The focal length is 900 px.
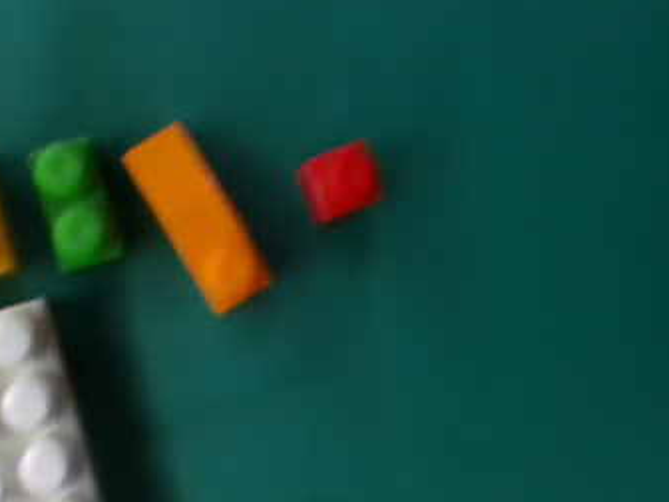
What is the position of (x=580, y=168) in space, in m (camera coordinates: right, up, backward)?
(0.136, 0.046, -0.520)

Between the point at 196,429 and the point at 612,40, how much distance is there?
1.032ft

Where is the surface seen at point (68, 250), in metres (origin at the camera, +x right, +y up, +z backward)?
(-0.131, 0.001, -0.434)

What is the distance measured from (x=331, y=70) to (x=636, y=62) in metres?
0.172

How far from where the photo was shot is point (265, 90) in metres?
0.490

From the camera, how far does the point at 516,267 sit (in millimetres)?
513

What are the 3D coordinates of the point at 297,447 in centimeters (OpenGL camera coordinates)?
(-2.0, -10.7, -48.8)

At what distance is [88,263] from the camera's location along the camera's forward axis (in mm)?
444

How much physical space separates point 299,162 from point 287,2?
3.38 inches

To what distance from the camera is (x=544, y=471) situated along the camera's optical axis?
51.4 cm

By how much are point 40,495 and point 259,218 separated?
0.182 metres

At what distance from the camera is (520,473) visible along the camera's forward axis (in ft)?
1.677

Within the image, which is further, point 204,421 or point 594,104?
point 594,104

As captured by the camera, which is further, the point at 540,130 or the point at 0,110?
the point at 540,130

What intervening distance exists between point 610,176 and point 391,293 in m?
0.140

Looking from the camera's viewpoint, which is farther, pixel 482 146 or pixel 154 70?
pixel 482 146

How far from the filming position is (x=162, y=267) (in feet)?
1.565

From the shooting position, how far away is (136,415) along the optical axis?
0.472 metres

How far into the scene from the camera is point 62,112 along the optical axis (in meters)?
0.470

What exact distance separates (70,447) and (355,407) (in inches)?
6.12

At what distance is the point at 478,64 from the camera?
0.511 m
